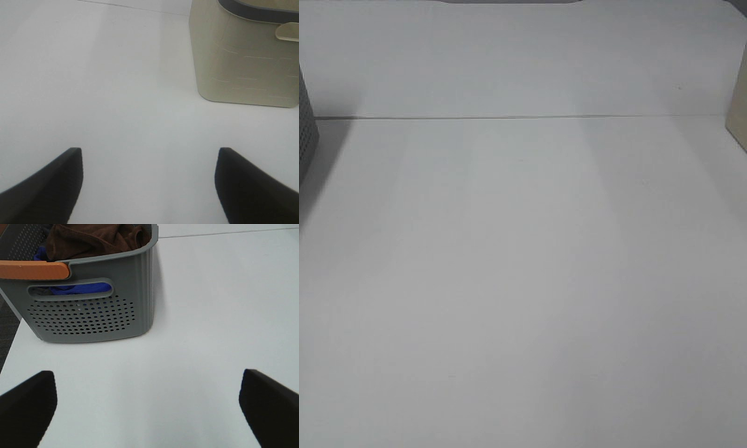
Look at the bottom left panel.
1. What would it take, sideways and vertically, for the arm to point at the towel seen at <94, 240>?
Left by 3.8 inches; up by 2.7 inches
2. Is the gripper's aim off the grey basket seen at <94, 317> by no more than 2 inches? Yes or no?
No
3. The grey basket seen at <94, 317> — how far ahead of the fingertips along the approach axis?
Roughly 10.3 inches
